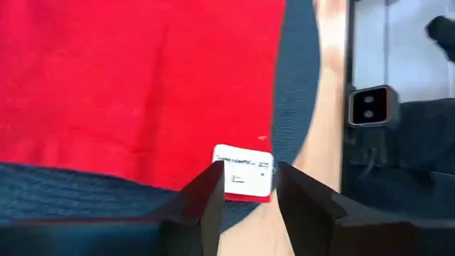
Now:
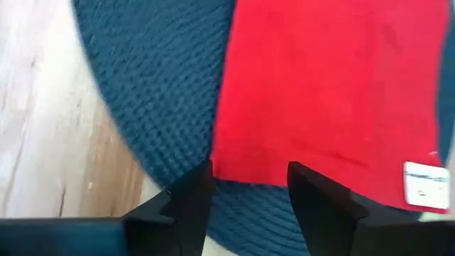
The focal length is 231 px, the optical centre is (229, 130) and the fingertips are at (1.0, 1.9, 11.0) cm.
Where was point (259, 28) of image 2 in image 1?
out of view
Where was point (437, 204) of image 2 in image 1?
[256, 192]
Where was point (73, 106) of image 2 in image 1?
out of view
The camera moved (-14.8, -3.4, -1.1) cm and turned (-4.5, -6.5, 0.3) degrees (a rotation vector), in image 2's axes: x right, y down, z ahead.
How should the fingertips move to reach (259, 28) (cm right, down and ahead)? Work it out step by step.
In image 1: out of view, so can't triangulate
Estimated depth ~ 13.3 cm
Right of the camera = (x - centre x) * depth / focal length = (259 - 229) * 13.3 / 231 = 1.7 cm
Down from the camera = (y - centre y) * depth / focal length = (28 - 130) * 13.3 / 231 = -5.9 cm
Offset = (right, down, depth) - fingertips = (1.7, -5.9, 13.3) - (1.0, 1.9, 11.0) = (0.7, -7.8, 2.3) cm
If I closed now, would that point be between the fingertips? no
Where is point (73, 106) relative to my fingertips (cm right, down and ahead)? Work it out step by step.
In image 1: out of view, so can't triangulate
Estimated depth ~ 9.3 cm
Right of the camera = (x - centre x) * depth / focal length = (73 - 229) * 9.3 / 231 = -6.3 cm
Down from the camera = (y - centre y) * depth / focal length = (106 - 130) * 9.3 / 231 = -1.0 cm
Offset = (right, down, depth) - fingertips = (-6.3, -1.0, 9.3) - (1.0, 1.9, 11.0) = (-7.3, -2.9, -1.7) cm
If I closed now, would that point be between the fingertips? no
